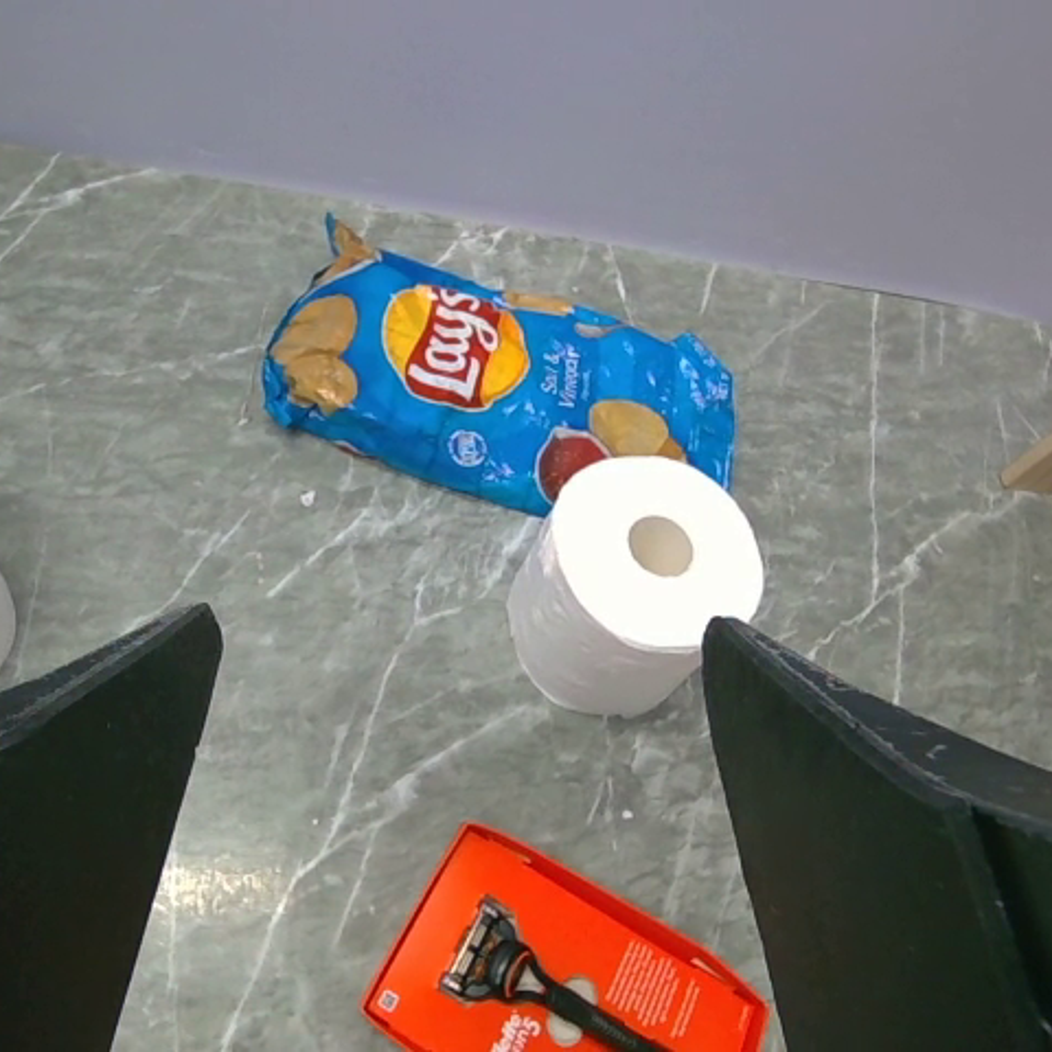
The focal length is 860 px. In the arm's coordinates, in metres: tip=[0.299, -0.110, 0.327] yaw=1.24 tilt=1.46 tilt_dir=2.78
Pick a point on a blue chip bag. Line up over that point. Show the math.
Blue chip bag: pixel (485, 393)
Where the gripper would land: (323, 914)
Offset right in the picture: about 0.063 m
Offset up in the picture: about 0.297 m
Picture right, in the arm's axes = (cos(yaw), sin(yaw)) = (cos(1.24), sin(1.24)) = (0.325, 0.946)
Picture up, in the arm's axes = (-sin(yaw), cos(yaw)) = (-0.946, 0.325)
Move = offset right * picture right + offset up * picture up = 0.063 * (0.325, 0.946) + 0.297 * (-0.946, 0.325) = (-0.260, 0.156) m
Target = tip + move = (0.299, -0.110) + (-0.260, 0.156) = (0.039, 0.046) m
Length of the move = sqrt((-0.260)^2 + 0.156^2) = 0.303 m
Lined up before the move (within 0.02 m)? 0.303 >= 0.02, so no
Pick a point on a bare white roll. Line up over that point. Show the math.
Bare white roll: pixel (647, 553)
Where the gripper would land: (323, 914)
Offset right in the picture: about 0.140 m
Offset up in the picture: about 0.165 m
Picture right, in the arm's axes = (cos(yaw), sin(yaw)) = (cos(1.24), sin(1.24)) = (0.325, 0.946)
Picture up, in the arm's axes = (-sin(yaw), cos(yaw)) = (-0.946, 0.325)
Move = offset right * picture right + offset up * picture up = 0.140 * (0.325, 0.946) + 0.165 * (-0.946, 0.325) = (-0.111, 0.186) m
Target = tip + move = (0.299, -0.110) + (-0.111, 0.186) = (0.188, 0.076) m
Length of the move = sqrt((-0.111)^2 + 0.186^2) = 0.217 m
Lined up before the move (within 0.02 m)? 0.217 >= 0.02, so no
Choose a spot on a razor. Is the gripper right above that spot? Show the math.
Razor: pixel (496, 965)
Where the gripper would land: (323, 914)
Offset right in the picture: about 0.081 m
Offset up in the picture: about -0.021 m
Picture right, in the arm's axes = (cos(yaw), sin(yaw)) = (cos(1.24), sin(1.24)) = (0.325, 0.946)
Picture up, in the arm's axes = (-sin(yaw), cos(yaw)) = (-0.946, 0.325)
Move = offset right * picture right + offset up * picture up = 0.081 * (0.325, 0.946) + (-0.021) * (-0.946, 0.325) = (0.046, 0.070) m
Target = tip + move = (0.299, -0.110) + (0.046, 0.070) = (0.345, -0.040) m
Length of the move = sqrt(0.046^2 + 0.070^2) = 0.084 m
Lined up (within 0.02 m)? 0.084 >= 0.02, so no
